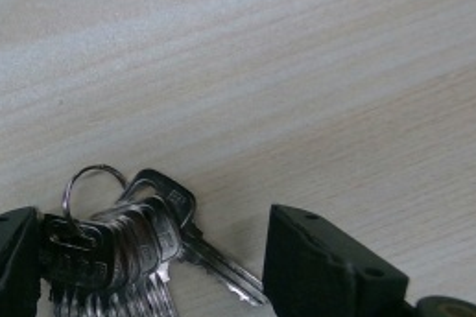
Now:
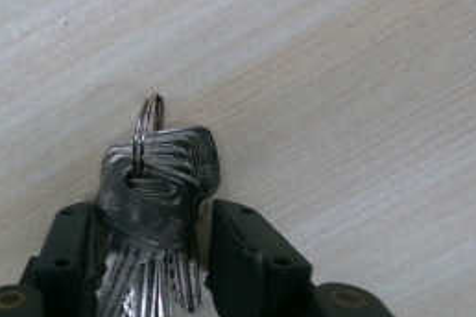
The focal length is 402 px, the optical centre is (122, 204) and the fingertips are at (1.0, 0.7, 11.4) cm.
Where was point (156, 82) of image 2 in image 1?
[137, 163]
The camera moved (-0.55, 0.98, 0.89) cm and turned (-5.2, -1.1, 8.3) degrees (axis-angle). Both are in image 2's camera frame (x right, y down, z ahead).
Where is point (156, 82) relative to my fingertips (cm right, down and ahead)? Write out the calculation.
Match in image 1: (137, 163)
Lens distortion: small
Without the rotation = (137, 163) rotated by (5.2, 1.1, -8.3) degrees = (136, 123)
Disparity in y = 123 - 82 = 41 px
Pixels from centre = 123 - 204 = -81 px
Depth = (focal length × move down - pixels from centre × move ahead) / disparity = (402 × 0.98 - (-81) × 0.89) / 41 = (393.96 - (-72.09)) / 41 = 466.05 / 41 = 11.4 cm
Right of the camera = (x - centre x) × depth / focal length = (156 - 122) × 11.4 / 402 = 1.0 cm
Down from the camera = (y - centre y) × depth / focal length = (82 - 204) × 11.4 / 402 = -3.5 cm
Offset = (right, down, depth) - fingertips = (1.0, -3.5, 11.4) - (1.0, 0.7, 11.4) = (0.0, -4.2, 0.0) cm
Between the fingers? no
